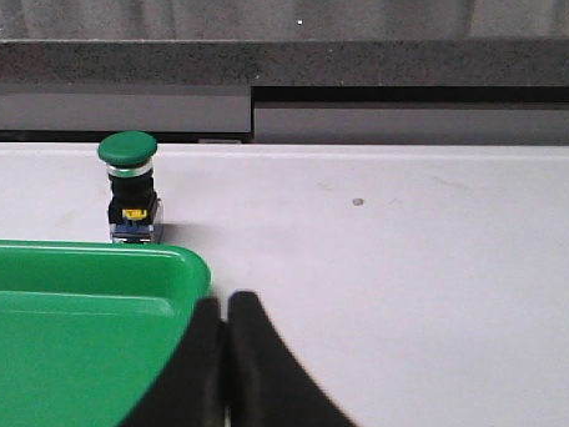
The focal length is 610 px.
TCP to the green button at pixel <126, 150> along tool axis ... 27 cm.
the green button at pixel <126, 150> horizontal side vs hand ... Left.
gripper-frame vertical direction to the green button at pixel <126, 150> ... Down.
